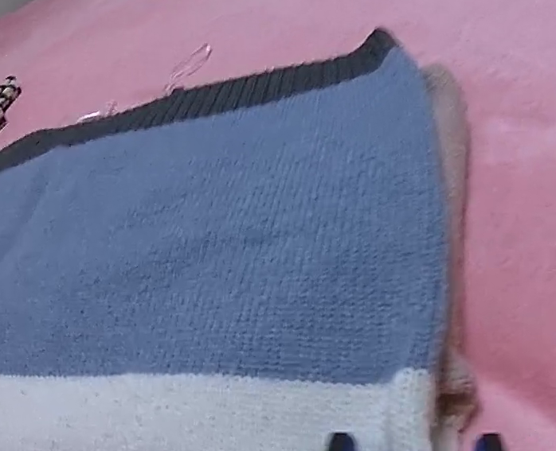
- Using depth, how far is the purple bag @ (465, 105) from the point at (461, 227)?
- I don't see the purple bag anywhere in the frame.
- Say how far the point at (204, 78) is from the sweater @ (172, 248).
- ~19.9 cm
